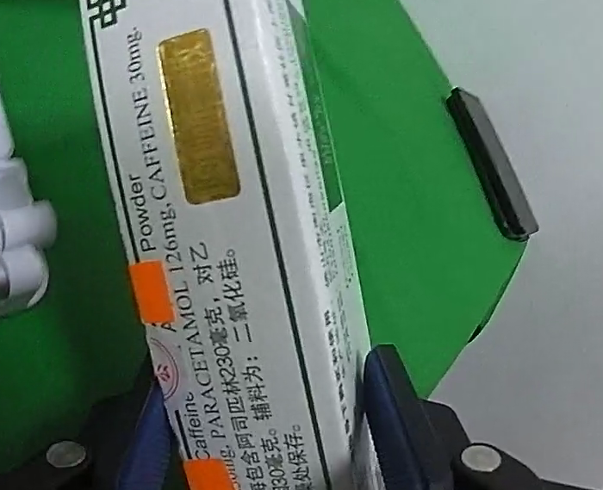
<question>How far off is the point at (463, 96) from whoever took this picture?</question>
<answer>50.0 centimeters</answer>
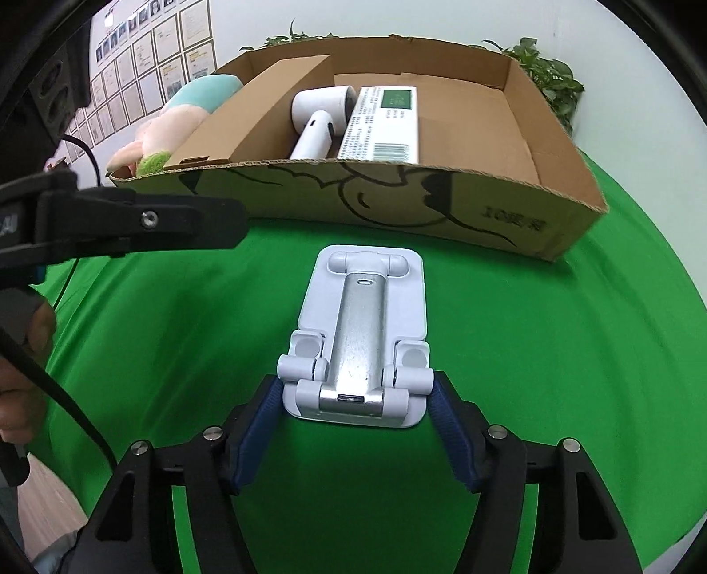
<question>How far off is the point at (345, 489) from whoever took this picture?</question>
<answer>10.1 centimeters</answer>
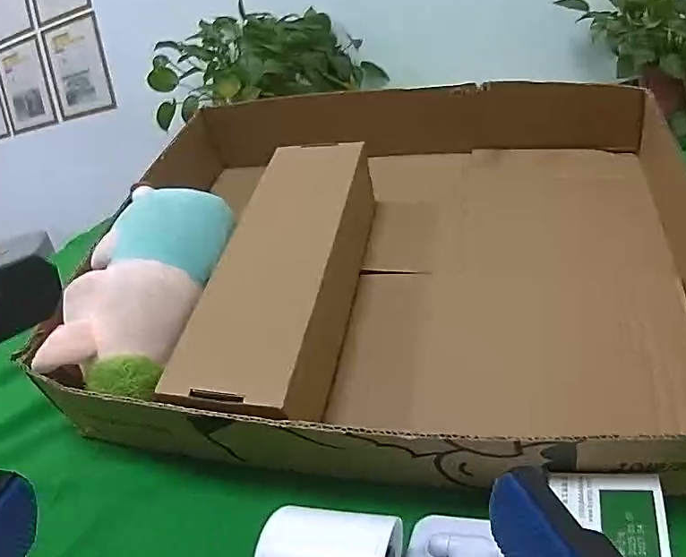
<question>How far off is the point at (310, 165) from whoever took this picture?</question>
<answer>45.6 centimeters</answer>
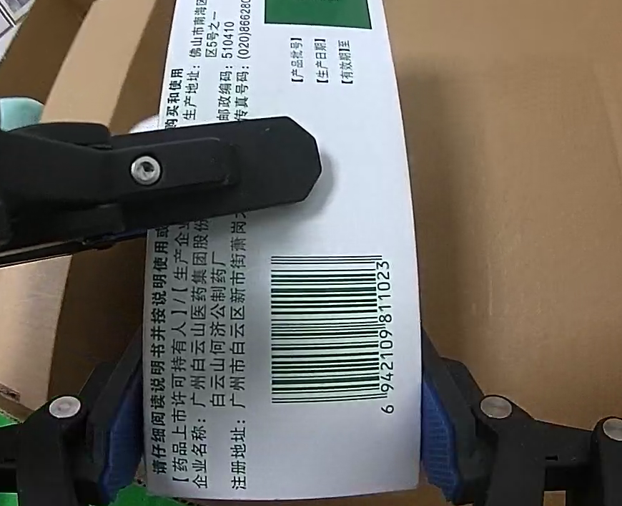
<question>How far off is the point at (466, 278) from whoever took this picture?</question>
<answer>16.2 centimeters</answer>
